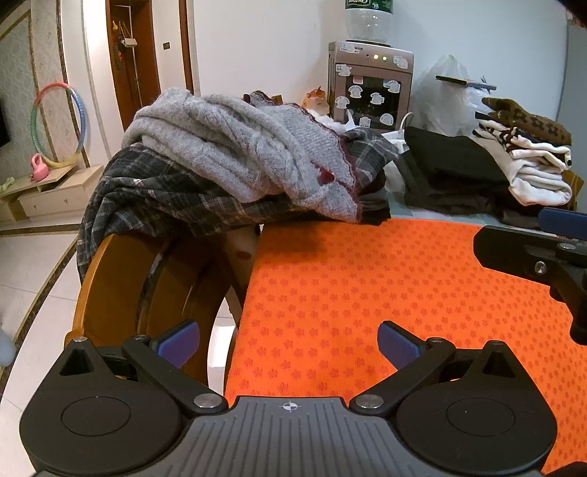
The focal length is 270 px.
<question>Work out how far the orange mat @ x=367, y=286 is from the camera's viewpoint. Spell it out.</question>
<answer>Four hundred three millimetres.</answer>
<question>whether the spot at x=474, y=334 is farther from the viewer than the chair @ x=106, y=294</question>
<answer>Yep.</answer>
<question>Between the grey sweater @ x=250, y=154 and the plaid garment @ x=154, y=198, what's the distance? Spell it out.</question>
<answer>One hundred thirty-one millimetres.</answer>
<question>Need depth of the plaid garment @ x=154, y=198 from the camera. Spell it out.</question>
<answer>Three hundred three millimetres.</answer>
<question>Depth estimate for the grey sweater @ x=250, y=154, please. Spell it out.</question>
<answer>Two hundred seventy-eight millimetres.</answer>
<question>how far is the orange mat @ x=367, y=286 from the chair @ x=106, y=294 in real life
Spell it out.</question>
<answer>Three hundred sixty-two millimetres.</answer>
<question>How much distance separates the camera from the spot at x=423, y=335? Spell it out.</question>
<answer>Three hundred thirty-four millimetres.</answer>
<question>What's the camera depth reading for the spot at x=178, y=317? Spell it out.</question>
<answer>Four hundred sixty millimetres.</answer>
